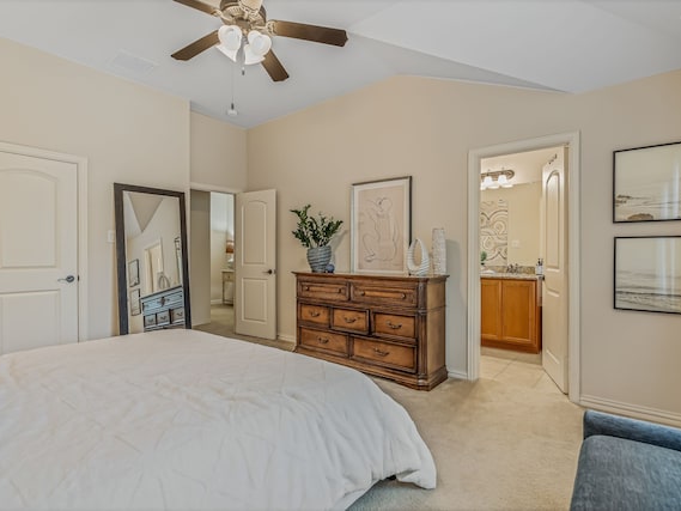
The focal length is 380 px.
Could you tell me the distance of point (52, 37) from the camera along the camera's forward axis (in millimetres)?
3135

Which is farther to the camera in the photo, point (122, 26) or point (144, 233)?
point (144, 233)

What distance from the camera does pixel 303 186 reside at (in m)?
4.75

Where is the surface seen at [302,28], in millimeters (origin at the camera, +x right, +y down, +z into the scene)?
(-240, -1433, 2384)

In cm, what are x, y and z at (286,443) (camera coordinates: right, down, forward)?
(-18, 64, 129)

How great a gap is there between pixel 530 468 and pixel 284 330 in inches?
133

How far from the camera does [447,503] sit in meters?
1.77

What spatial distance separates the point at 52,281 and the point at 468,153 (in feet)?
12.9

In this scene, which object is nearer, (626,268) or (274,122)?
(626,268)

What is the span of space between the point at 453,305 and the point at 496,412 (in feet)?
3.47

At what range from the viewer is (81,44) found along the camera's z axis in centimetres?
325

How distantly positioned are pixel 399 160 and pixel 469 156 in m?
0.73

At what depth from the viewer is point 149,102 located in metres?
4.04

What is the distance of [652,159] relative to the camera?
2.61m

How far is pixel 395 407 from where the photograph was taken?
1819mm

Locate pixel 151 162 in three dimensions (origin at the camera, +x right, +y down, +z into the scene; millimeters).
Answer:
(-2036, -1006, 4094)

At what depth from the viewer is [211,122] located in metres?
4.96

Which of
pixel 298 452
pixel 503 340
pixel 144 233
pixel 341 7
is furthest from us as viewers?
pixel 503 340

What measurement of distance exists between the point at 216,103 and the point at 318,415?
415 cm

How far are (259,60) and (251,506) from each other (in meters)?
2.47

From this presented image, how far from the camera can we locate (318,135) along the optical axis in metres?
4.59

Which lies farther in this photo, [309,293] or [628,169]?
[309,293]

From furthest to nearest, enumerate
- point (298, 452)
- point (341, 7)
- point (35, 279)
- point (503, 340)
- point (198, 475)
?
point (503, 340), point (35, 279), point (341, 7), point (298, 452), point (198, 475)
